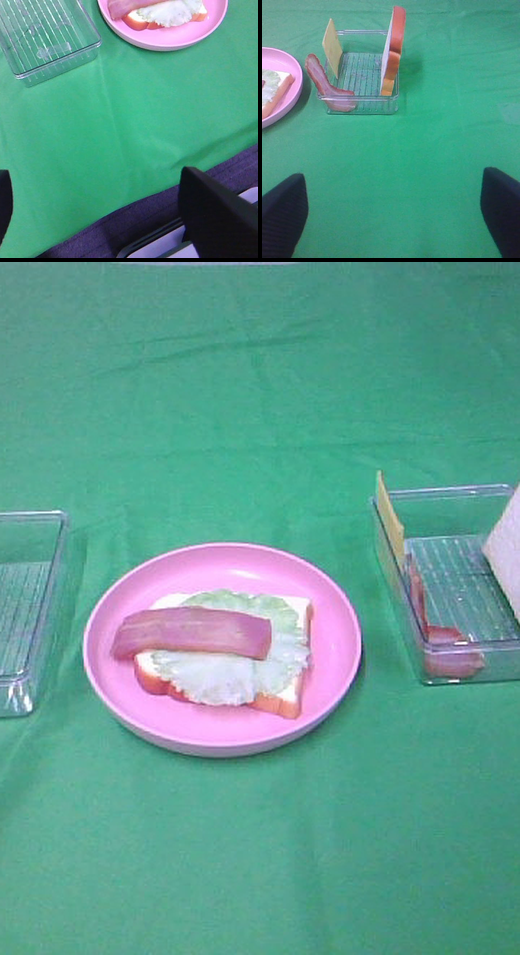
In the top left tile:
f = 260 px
my fingertips and the plate located at (165, 41), less than 20 cm apart? Reply YES or NO.
=> NO
